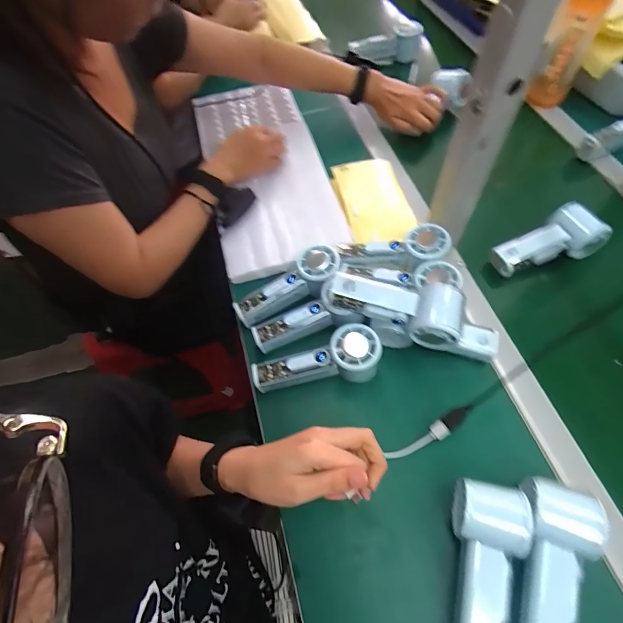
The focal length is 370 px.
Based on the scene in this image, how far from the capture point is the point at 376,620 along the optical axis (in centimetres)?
35.4

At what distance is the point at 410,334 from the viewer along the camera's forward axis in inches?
16.31

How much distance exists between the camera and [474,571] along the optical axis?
0.33 m

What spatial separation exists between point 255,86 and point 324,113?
160mm

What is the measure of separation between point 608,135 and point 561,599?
27.77 inches

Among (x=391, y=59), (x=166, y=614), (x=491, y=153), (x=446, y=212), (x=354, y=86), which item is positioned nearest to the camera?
(x=166, y=614)

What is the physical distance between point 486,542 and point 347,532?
0.14 metres

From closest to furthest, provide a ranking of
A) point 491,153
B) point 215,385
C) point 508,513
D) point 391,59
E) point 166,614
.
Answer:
point 166,614
point 508,513
point 491,153
point 391,59
point 215,385

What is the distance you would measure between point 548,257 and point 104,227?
595 mm

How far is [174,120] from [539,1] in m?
0.73

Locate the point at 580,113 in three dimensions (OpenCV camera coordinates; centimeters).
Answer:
(53.2, -39.2, 72.3)

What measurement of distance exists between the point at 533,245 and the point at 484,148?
7.93 inches

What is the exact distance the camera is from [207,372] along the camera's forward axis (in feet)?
3.42

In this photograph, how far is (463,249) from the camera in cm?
102.9

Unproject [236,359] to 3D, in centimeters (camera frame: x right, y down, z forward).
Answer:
(-21.3, 13.6, 103.4)

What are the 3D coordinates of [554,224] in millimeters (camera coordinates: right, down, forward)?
(354, -127, 532)

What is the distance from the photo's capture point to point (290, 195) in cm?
82.3

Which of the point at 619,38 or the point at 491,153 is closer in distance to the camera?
the point at 491,153

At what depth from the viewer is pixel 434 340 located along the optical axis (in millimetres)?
413

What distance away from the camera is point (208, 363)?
102.6 cm

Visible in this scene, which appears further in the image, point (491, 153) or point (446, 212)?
point (446, 212)

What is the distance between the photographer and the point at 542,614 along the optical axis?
1.035ft

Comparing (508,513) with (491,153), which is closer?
(508,513)
